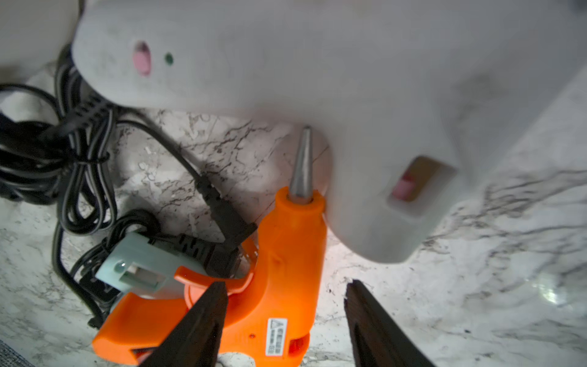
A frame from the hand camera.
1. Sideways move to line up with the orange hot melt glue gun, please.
Estimate: 0.6 centimetres to the left.
